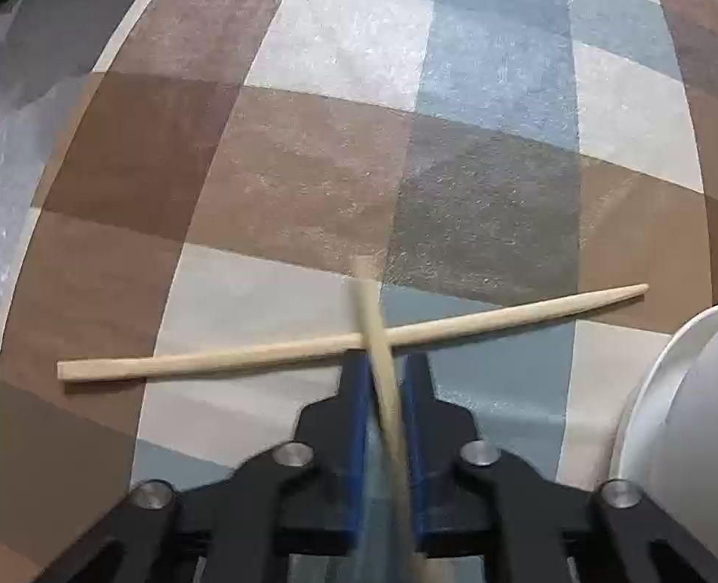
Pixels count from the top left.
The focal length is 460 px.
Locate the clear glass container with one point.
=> I can't tell, because I don't see any clear glass container.
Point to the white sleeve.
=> I don't see the white sleeve anywhere in the frame.
